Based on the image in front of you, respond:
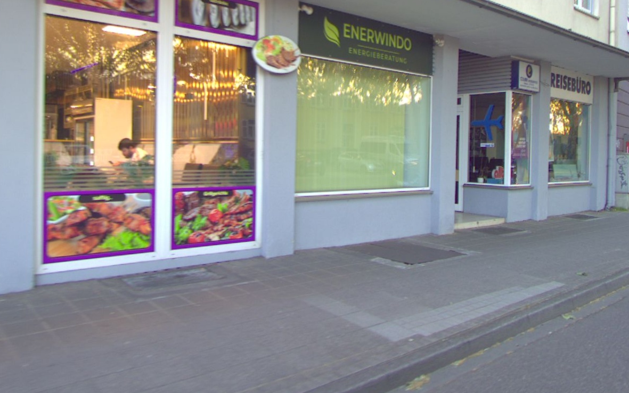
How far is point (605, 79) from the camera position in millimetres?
12975

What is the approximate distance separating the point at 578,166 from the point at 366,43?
7.96 m

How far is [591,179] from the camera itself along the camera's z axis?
1310cm

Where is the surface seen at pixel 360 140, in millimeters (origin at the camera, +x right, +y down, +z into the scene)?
(724, -867, 8509)

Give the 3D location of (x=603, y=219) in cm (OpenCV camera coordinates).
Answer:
(589, 42, 1140)

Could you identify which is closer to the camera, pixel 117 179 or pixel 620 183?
pixel 117 179

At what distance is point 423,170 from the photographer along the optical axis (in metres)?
9.11

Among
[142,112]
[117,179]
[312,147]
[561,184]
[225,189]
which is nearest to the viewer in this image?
[117,179]

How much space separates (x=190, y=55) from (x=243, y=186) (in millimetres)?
2623

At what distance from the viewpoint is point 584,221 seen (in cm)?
1075

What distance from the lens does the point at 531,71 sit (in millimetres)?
10579

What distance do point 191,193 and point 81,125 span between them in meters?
5.23

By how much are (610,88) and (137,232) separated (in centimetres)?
1215

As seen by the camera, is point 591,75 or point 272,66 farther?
point 591,75

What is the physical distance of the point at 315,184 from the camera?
7.92m

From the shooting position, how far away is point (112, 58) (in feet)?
33.5

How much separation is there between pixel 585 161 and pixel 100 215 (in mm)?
11966

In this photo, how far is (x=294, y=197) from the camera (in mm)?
6682

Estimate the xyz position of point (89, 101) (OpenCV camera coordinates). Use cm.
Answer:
(-401, -161, 906)

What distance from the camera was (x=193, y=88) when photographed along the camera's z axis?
7764 mm

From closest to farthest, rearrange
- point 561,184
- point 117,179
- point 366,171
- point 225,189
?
point 117,179 → point 225,189 → point 366,171 → point 561,184

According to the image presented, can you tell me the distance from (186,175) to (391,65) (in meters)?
3.78

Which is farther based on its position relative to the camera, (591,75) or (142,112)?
(591,75)
